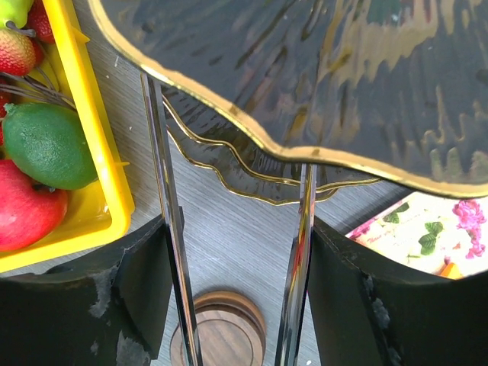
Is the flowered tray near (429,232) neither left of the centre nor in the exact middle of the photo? yes
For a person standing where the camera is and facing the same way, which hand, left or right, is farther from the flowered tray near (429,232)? left
